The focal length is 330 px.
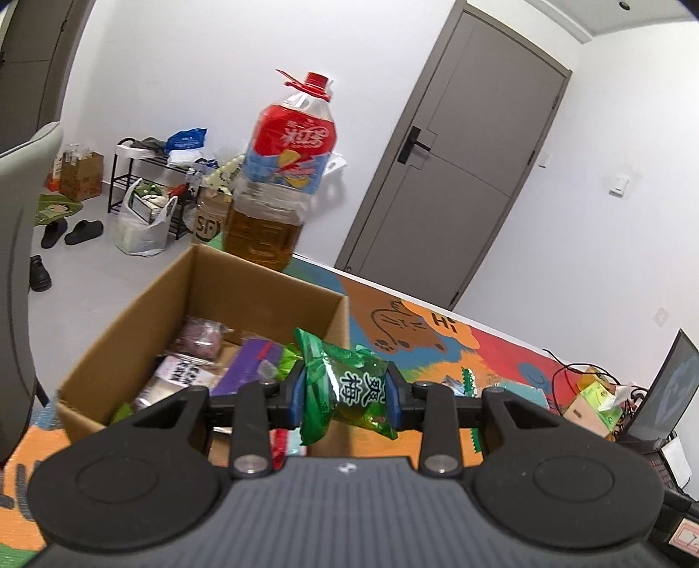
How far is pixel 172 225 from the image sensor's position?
1.732 meters

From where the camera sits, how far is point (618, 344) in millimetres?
822

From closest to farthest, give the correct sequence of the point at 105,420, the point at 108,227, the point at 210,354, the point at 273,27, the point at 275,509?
1. the point at 275,509
2. the point at 105,420
3. the point at 210,354
4. the point at 273,27
5. the point at 108,227

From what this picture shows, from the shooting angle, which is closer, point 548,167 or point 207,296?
point 207,296

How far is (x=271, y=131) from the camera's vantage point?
35.8 centimetres

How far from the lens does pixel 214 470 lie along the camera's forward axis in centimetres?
5.5

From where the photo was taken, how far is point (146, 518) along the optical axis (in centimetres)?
3.8

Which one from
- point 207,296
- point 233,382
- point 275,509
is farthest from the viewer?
point 207,296

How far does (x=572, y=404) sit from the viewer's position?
425 millimetres

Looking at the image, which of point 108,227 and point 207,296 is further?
point 108,227

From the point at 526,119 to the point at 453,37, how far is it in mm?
661

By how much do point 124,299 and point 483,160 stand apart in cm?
206.4

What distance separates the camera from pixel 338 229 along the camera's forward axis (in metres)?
1.965

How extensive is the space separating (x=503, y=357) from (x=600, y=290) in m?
0.822

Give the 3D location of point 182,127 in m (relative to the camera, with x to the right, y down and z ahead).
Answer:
(-1.027, -1.027, 1.661)

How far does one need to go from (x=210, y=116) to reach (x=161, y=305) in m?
1.890

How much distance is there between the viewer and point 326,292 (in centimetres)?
29.4

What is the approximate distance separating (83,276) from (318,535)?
5.635ft

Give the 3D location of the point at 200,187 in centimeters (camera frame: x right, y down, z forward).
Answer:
(-75.6, -54.3, 150.9)

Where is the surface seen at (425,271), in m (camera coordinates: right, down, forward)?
(0.514, -0.129, 2.076)

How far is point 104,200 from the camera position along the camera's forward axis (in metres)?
1.815

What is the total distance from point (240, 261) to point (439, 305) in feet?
6.707

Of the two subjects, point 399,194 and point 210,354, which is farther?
point 399,194
